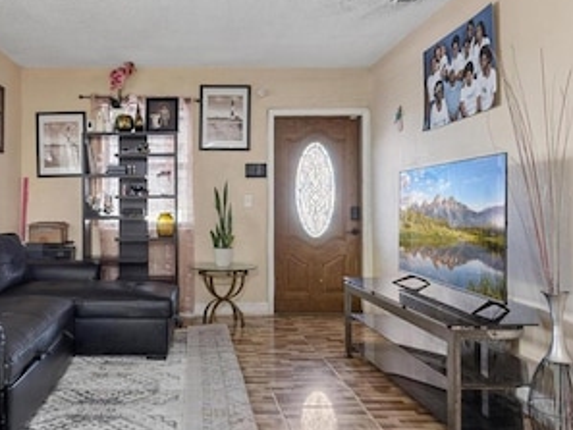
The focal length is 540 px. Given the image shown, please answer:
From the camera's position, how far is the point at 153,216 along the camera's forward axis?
5.28 m

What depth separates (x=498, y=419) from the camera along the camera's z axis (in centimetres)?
282

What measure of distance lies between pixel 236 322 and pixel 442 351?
2192 millimetres

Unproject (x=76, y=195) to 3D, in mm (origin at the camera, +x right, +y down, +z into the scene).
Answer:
(-2188, -203, 5293)

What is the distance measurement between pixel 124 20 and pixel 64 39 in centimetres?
75

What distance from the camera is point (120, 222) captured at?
4.96 m

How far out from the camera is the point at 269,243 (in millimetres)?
5605

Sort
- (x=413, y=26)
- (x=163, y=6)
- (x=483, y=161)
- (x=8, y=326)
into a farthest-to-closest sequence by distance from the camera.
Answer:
(x=413, y=26)
(x=163, y=6)
(x=483, y=161)
(x=8, y=326)

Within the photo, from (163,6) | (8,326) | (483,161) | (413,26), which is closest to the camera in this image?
(8,326)

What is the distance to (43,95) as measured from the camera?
5234 mm

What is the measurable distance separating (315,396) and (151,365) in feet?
3.75

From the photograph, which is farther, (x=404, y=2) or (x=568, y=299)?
(x=404, y=2)

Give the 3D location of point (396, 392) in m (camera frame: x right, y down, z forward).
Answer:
(0.63, 1.06, 3.40)

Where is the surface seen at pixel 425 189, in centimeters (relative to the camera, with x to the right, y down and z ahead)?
(87, -17, 365)

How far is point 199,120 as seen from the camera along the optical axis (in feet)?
17.8

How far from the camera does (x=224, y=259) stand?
16.7 ft

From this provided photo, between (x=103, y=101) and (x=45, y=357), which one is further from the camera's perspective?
(x=103, y=101)

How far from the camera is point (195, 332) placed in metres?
4.62

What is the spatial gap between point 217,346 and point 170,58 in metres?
2.71

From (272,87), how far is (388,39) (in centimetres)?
134

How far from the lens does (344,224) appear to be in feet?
19.2

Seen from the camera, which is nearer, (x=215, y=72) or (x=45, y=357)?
(x=45, y=357)

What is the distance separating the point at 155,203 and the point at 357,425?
3.18m
